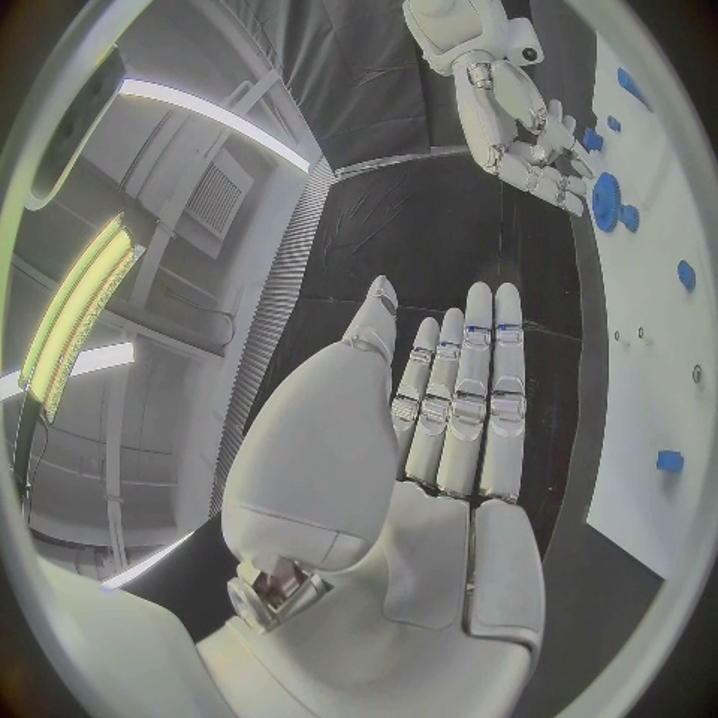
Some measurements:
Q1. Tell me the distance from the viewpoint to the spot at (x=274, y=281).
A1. The distance from the camera to the spot at (x=274, y=281) is 1.30 meters.

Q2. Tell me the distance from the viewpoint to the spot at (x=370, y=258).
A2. The spot at (x=370, y=258) has a depth from the camera of 0.92 meters.

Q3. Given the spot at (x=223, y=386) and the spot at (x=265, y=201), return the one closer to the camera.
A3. Depth-wise, of the spot at (x=223, y=386) and the spot at (x=265, y=201), the nearer is the spot at (x=223, y=386).

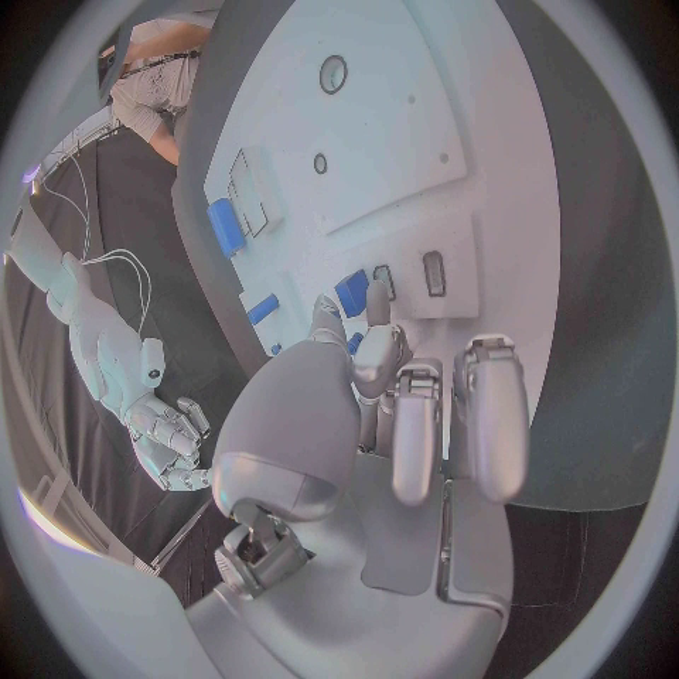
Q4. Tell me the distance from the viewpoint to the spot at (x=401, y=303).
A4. The distance from the camera to the spot at (x=401, y=303) is 0.13 meters.

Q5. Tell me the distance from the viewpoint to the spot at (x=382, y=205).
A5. The spot at (x=382, y=205) has a depth from the camera of 0.11 meters.

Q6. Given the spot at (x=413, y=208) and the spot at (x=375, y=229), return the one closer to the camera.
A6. Depth-wise, of the spot at (x=413, y=208) and the spot at (x=375, y=229), the nearer is the spot at (x=413, y=208).

